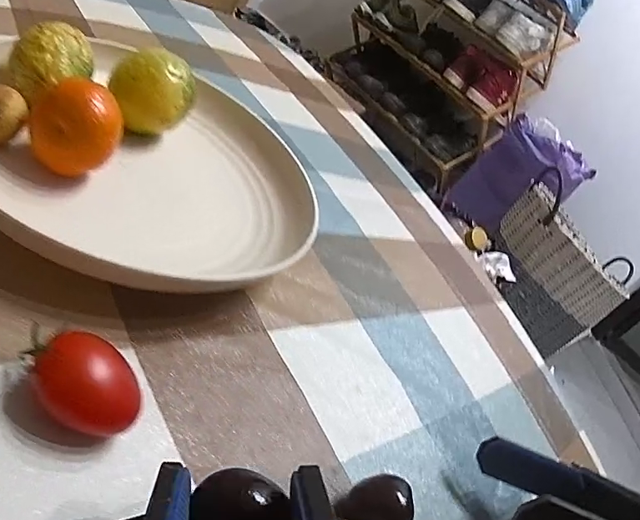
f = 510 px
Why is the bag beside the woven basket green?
The bag beside the woven basket is purple, not green.

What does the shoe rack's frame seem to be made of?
Wood or bamboo

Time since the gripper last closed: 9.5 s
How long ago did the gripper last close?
The gripper last closed 9.5 s ago.

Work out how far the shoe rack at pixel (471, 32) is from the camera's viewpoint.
1.598 m

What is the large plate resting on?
A table with a checked cloth

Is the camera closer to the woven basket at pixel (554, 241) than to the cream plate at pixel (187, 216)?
no

